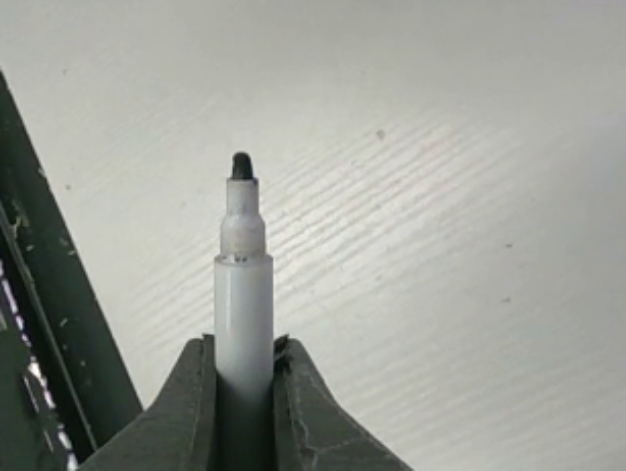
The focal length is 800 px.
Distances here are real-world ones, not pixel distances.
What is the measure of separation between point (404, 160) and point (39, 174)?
7.33 inches

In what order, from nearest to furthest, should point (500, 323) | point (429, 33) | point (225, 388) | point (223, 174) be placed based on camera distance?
point (225, 388) < point (500, 323) < point (429, 33) < point (223, 174)

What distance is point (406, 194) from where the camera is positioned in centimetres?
32.6

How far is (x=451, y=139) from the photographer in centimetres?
32.3

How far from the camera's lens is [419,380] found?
31.3 cm

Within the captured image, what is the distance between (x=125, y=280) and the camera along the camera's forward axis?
0.363m

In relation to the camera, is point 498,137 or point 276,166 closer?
point 498,137

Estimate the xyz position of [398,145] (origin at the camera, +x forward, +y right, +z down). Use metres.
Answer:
(0.330, 0.035, -0.037)

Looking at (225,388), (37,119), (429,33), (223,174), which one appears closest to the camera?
(225,388)

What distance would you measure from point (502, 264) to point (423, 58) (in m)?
0.091

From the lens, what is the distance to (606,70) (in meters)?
0.308

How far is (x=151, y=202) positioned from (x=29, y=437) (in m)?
0.126

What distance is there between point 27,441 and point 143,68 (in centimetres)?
18.6

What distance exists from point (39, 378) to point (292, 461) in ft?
1.003

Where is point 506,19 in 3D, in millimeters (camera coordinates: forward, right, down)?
(323, 76, -86)

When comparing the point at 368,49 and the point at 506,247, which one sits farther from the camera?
the point at 368,49

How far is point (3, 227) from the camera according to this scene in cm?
39.7

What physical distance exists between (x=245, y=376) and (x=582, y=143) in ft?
0.731

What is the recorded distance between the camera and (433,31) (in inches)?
13.09

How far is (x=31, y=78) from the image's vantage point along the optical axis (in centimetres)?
39.9

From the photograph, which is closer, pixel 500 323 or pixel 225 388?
pixel 225 388

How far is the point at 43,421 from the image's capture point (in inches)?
14.34

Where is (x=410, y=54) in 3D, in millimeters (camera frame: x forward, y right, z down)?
(334, 40, -75)
